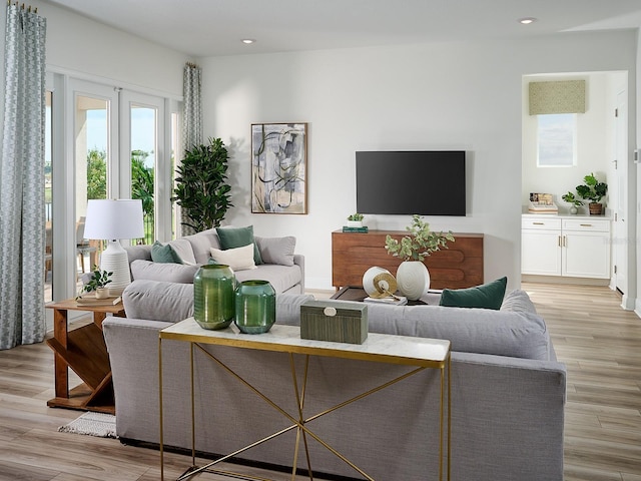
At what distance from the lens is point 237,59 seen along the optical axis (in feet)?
23.7

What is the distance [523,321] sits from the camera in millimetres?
2268

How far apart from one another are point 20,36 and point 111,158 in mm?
1637

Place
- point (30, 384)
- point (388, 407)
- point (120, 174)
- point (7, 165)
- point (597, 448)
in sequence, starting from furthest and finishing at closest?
1. point (120, 174)
2. point (7, 165)
3. point (30, 384)
4. point (597, 448)
5. point (388, 407)

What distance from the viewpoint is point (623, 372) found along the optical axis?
4039 millimetres

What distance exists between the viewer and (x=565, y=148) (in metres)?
7.71

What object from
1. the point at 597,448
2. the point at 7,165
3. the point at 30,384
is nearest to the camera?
the point at 597,448

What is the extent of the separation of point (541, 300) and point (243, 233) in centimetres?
335

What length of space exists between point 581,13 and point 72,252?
5.10 m

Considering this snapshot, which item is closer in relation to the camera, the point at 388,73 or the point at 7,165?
the point at 7,165

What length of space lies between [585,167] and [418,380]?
20.6 feet

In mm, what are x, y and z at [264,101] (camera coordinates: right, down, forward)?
(-675, -1685, 7156)

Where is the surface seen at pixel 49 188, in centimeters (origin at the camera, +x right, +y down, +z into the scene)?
(-239, -46, 520)

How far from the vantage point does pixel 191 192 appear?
6.99m

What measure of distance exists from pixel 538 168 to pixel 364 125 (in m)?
2.62

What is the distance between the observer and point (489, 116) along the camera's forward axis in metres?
6.41

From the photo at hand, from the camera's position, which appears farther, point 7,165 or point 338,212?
point 338,212

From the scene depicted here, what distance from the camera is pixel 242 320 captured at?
7.45ft

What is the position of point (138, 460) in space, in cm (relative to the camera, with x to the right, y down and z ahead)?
(-84, 102, 273)

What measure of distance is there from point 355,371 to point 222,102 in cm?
561

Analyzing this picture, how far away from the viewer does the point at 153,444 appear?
112 inches

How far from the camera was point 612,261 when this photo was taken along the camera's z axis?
23.3ft

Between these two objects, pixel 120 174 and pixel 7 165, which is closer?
pixel 7 165
